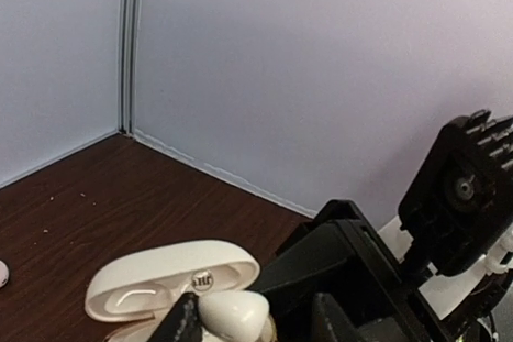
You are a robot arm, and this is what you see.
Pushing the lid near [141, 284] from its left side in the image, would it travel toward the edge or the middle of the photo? The middle
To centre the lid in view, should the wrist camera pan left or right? Left
